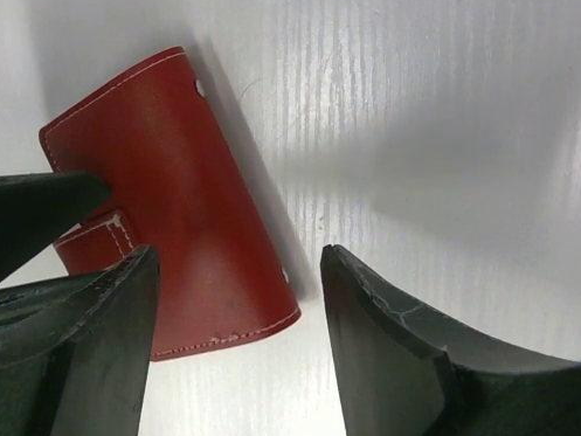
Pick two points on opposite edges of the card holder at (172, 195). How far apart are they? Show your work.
Physical size ≈ 10.3 cm
Opposite edges: (94, 93), (213, 349)
Apparent size = √((213 - 94)² + (349 - 93)²) = 282 px
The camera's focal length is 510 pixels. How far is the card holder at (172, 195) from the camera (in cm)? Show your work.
Depth = focal length · physical size / apparent size = 510 · 10.3 / 282 = 18.6 cm
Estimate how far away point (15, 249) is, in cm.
18.5
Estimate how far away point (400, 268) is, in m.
0.17
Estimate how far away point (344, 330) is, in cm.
11.8
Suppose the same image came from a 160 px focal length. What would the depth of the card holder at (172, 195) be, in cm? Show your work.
Depth = focal length · physical size / apparent size = 160 · 10.3 / 282 = 5.8 cm
